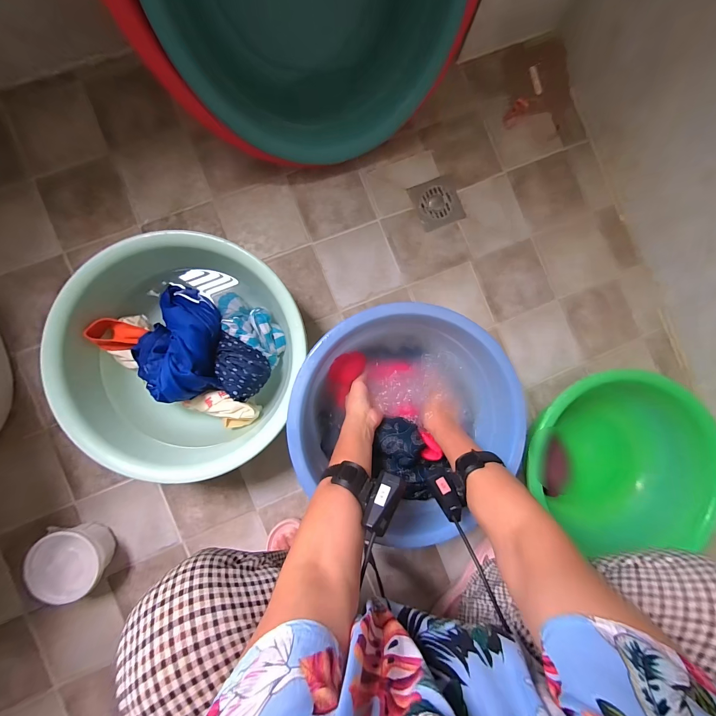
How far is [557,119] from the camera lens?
2.221 feet

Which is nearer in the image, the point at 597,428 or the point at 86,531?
the point at 86,531

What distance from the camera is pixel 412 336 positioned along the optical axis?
0.564m

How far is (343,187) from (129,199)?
0.419 meters

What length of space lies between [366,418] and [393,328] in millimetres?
182

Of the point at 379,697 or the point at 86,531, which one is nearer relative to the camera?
the point at 379,697

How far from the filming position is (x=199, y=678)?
0.226 metres

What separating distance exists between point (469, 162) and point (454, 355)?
1.436 ft

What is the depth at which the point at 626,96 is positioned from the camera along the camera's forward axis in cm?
58.0

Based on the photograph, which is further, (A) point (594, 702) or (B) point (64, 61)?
(B) point (64, 61)

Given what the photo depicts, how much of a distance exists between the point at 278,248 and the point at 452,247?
1.198 feet

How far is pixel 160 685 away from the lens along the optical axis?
218 millimetres

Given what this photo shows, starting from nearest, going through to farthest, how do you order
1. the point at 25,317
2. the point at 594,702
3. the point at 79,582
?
the point at 594,702, the point at 79,582, the point at 25,317

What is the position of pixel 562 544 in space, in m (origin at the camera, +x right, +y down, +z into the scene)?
(0.198, 0.181, 0.293)

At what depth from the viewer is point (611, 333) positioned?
653 mm

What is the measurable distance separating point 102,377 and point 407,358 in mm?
529

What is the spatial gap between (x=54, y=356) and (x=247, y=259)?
1.064 feet

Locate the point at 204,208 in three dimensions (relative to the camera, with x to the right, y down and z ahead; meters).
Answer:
(-0.305, -0.298, 0.601)

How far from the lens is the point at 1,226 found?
0.559m

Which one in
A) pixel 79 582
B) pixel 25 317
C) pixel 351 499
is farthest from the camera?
pixel 25 317

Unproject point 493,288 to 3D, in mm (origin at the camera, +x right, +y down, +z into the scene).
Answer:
(289, -148, 643)

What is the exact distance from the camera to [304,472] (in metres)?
0.442

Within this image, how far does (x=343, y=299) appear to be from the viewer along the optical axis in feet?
2.030
